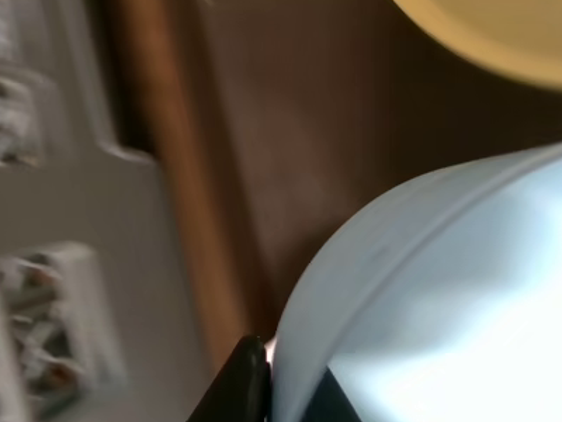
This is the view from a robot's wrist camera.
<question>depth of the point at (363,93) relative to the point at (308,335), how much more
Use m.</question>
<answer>About 0.104 m.</answer>
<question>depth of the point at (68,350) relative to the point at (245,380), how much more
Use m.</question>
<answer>About 0.095 m.</answer>
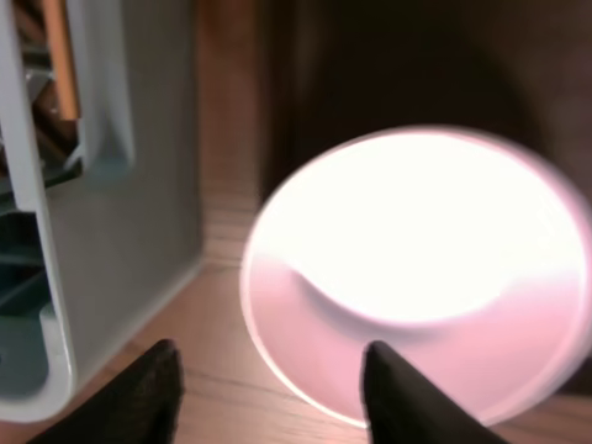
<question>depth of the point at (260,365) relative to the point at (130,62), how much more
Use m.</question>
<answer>About 0.097 m.</answer>
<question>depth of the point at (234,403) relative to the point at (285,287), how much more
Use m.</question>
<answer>About 0.045 m.</answer>
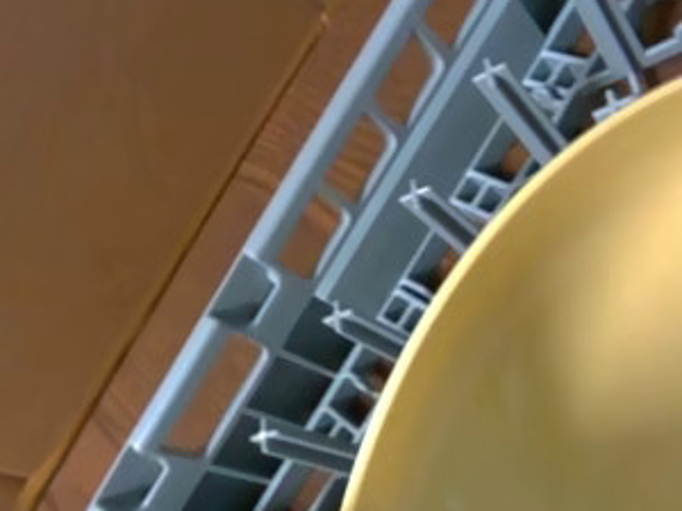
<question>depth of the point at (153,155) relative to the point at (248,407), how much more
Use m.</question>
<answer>About 0.129 m.</answer>
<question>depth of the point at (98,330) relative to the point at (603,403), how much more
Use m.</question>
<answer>About 0.371 m.</answer>
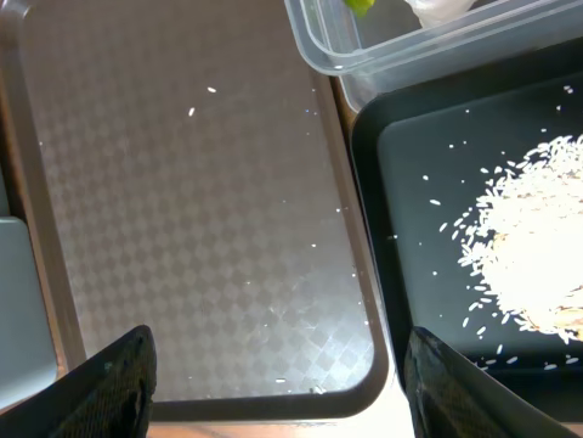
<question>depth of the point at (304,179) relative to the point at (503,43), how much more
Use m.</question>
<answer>About 0.097 m.</answer>
